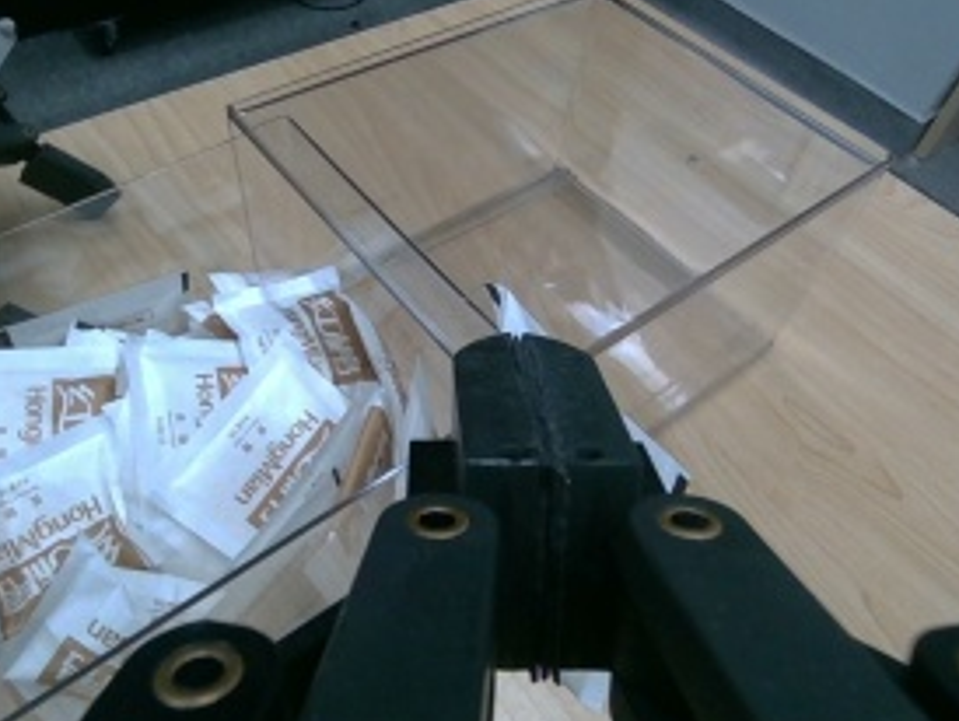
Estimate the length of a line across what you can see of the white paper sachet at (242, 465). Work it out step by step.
Physical size ≈ 6.5 cm
Edges: (191, 526), (320, 374)
Size in the image = √((320 - 191)² + (526 - 374)²) = 199 px
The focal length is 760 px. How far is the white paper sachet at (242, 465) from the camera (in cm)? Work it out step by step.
Distance = focal length × physical size / size in the image = 760 × 6.5 / 199 = 24.8 cm
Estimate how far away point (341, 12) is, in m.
1.62
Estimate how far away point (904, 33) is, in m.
1.37
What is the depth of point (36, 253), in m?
0.26
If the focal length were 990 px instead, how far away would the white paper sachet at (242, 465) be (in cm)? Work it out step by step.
Distance = focal length × physical size / size in the image = 990 × 6.5 / 199 = 32.3 cm
